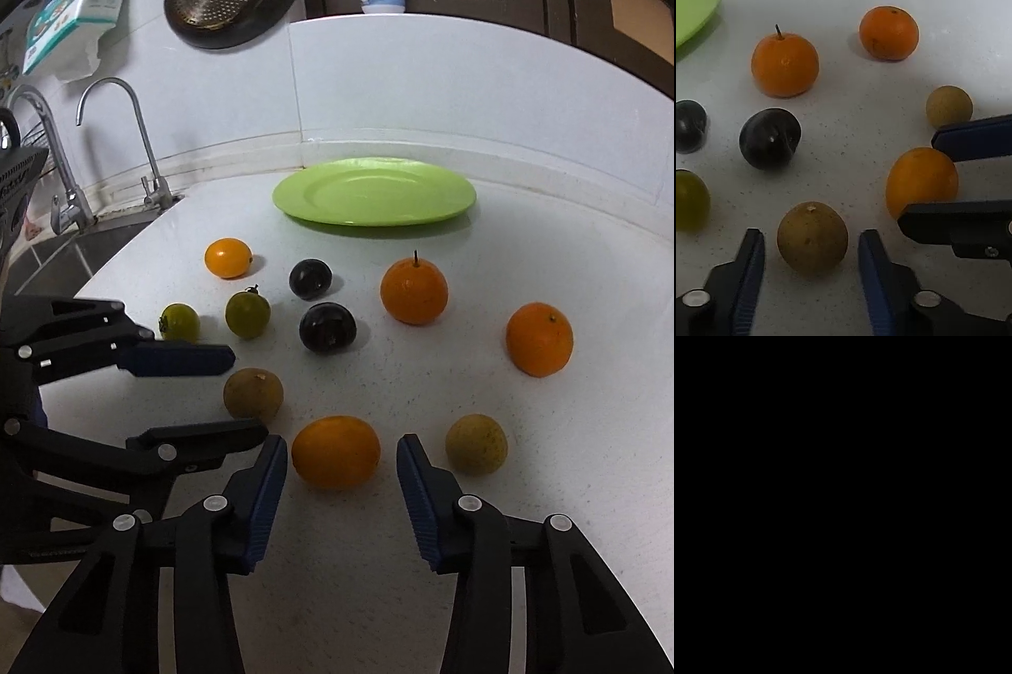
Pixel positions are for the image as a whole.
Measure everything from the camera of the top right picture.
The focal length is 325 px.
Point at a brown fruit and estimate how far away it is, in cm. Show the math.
Pixel: (812, 238)
Edge pixels: (786, 213), (838, 264)
Span in the image = √((838 − 786)² + (264 − 213)²) = 73 px
True span ≈ 2.7 cm
Distance = focal length × true span / span in the image = 325 × 2.7 / 73 = 12.0 cm
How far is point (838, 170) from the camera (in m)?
0.160
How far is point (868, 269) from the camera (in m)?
0.099
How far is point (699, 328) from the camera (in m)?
0.066
